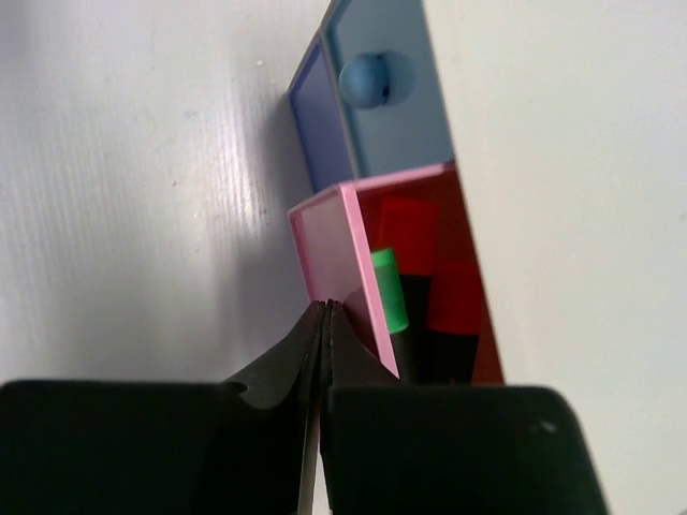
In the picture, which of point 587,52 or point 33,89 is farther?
point 33,89

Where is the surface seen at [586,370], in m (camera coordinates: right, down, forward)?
(0.080, 0.035, 0.137)

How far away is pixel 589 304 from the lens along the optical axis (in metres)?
0.136

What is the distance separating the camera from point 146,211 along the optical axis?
0.238m

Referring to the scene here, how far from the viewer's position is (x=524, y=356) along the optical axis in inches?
5.09

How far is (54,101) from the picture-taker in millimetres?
222

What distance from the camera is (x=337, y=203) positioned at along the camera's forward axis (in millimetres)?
122

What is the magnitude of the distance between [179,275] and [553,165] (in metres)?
0.201

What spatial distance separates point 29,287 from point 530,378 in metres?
0.244

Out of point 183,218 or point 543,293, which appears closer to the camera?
point 543,293

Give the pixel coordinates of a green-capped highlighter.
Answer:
[389,290]

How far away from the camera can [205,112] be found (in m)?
0.247

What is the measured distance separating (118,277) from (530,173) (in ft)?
0.707

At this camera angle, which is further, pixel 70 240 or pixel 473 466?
pixel 70 240

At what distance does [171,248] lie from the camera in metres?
0.243

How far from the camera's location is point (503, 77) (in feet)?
0.405

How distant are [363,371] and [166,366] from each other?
0.196 m

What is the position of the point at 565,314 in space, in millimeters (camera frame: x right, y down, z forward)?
(71, 16, 133)
